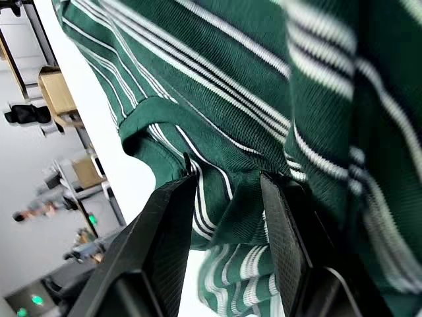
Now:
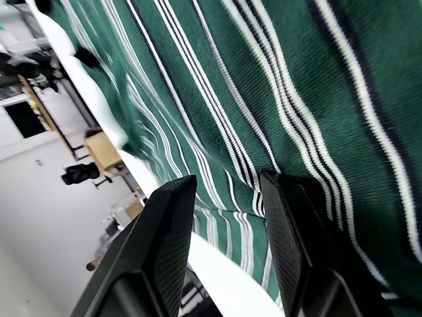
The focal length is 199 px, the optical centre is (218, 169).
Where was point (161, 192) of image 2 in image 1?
on the gripper
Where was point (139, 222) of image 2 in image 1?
on the gripper
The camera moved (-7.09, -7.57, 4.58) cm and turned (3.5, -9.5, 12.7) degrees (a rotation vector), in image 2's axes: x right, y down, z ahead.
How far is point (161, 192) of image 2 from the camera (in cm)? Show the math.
In image 1: it moves with the camera, so can't triangulate
Depth by eye ≈ 7.4 cm
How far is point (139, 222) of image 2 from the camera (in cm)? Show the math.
In image 1: it moves with the camera, so can't triangulate
Depth by eye ≈ 6.1 cm
